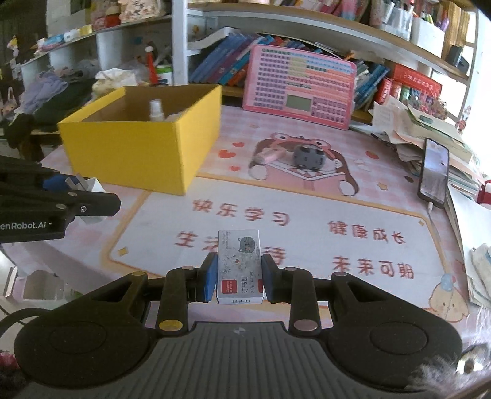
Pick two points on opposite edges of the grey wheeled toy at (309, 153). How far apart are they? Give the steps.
Real size ≈ 4.6 cm
Opposite edges: (307, 169), (311, 144)
Size in the image = √((311 - 307)² + (169 - 144)²) = 25 px
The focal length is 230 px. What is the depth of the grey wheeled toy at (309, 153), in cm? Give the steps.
Distance from the camera = focal length · real size / size in the image = 230 · 4.6 / 25 = 42.3 cm
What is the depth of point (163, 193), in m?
0.34
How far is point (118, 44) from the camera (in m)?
0.74
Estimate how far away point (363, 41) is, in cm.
57.9
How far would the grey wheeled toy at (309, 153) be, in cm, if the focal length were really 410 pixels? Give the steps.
Distance from the camera = focal length · real size / size in the image = 410 · 4.6 / 25 = 75.4 cm
